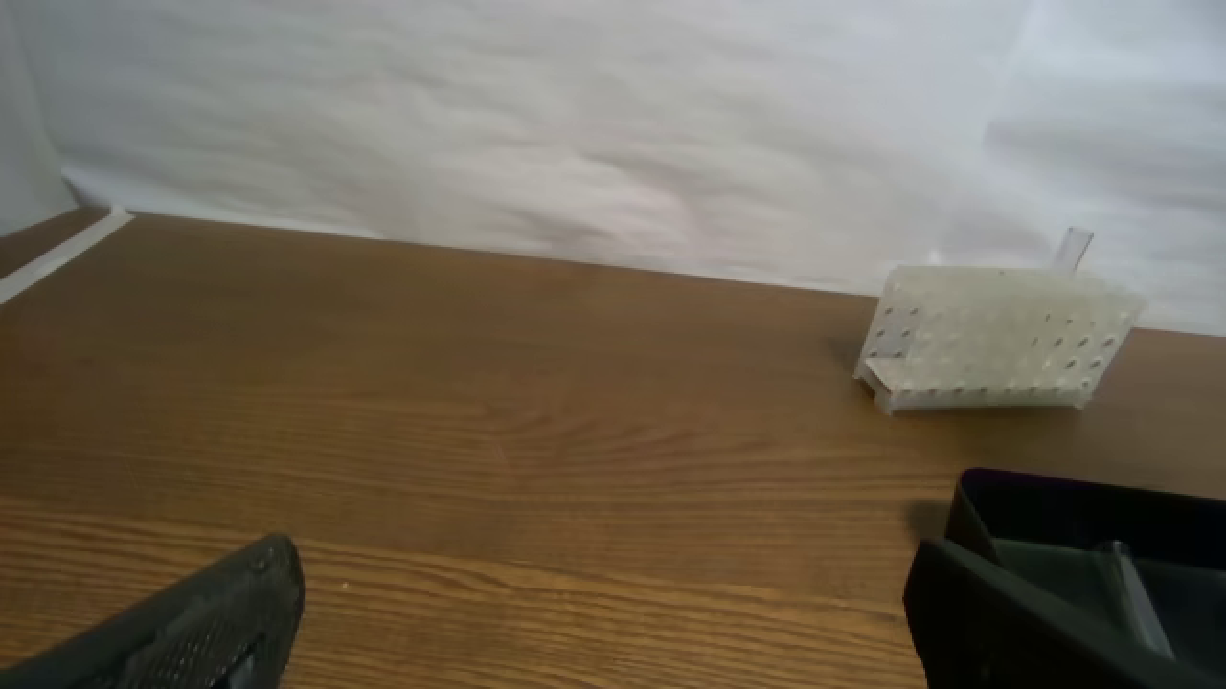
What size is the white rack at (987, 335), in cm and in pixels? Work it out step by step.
Physical size ≈ 17.7 cm
Edges: (866, 339), (1123, 339)
Size in pixels = 1123 - 866 = 257 px
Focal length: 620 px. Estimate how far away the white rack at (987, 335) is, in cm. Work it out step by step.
Depth = focal length * physical size / size in pixels = 620 * 17.7 / 257 = 42.7 cm
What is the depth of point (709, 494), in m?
0.367
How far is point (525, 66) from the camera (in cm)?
55.2
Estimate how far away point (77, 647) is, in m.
0.064
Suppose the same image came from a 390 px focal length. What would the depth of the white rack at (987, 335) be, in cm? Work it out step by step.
Depth = focal length * physical size / size in pixels = 390 * 17.7 / 257 = 26.9 cm
